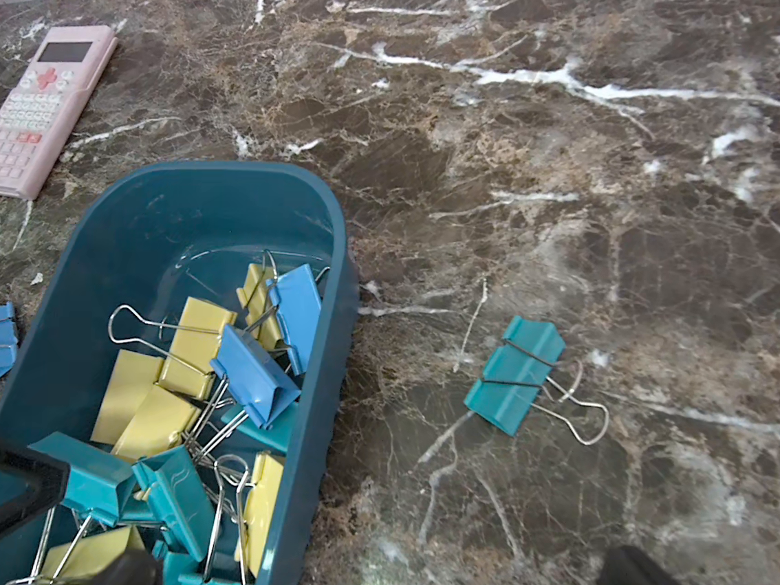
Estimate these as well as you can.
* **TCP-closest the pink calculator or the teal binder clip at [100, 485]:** teal binder clip
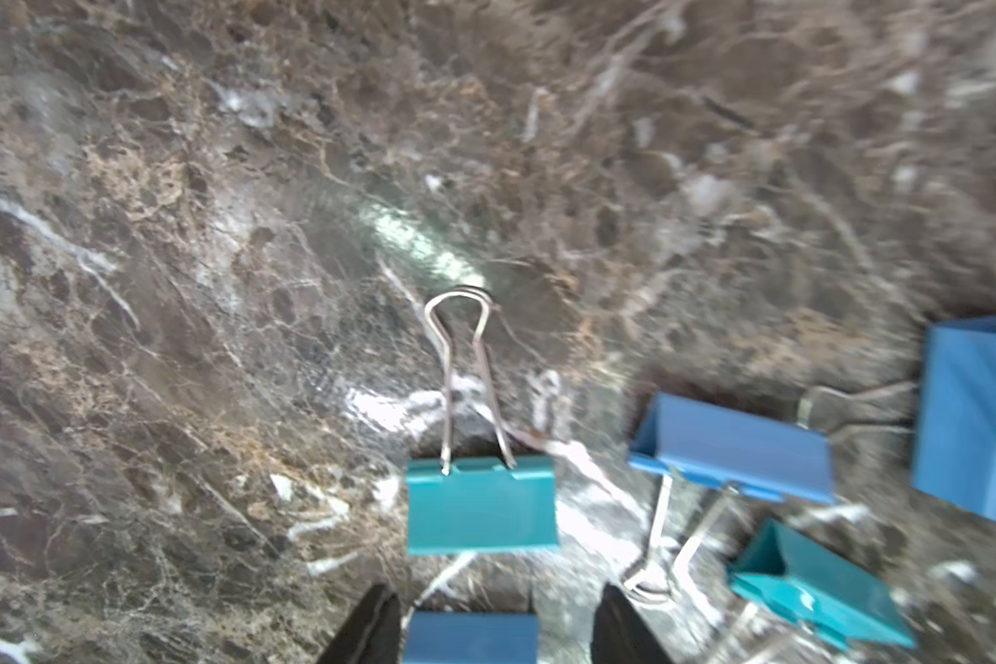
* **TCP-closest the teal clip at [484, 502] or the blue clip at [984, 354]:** teal clip
